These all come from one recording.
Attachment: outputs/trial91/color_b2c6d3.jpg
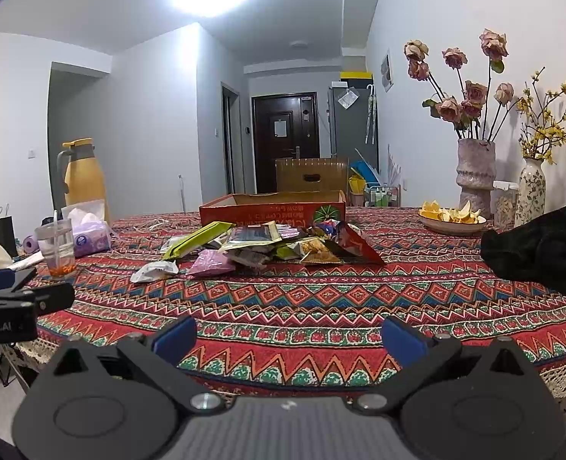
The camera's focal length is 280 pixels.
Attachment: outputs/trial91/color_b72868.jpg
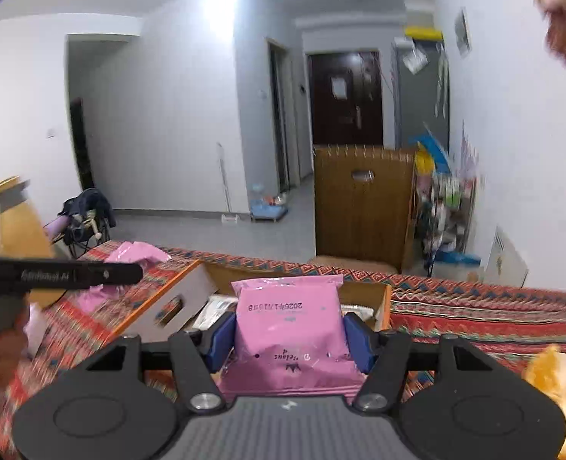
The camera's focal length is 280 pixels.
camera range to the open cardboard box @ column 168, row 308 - 408 mm
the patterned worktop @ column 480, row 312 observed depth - 382 mm
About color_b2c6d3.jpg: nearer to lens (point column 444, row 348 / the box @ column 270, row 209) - point column 444, row 348
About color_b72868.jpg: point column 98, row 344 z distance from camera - 384 mm
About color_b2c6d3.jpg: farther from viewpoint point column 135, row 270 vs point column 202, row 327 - point column 135, row 270
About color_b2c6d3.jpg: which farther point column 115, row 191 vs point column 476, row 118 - point column 115, row 191
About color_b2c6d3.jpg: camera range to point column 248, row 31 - 3120 mm
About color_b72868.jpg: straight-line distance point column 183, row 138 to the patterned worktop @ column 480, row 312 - 3113 mm
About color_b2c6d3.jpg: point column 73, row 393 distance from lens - 45 mm
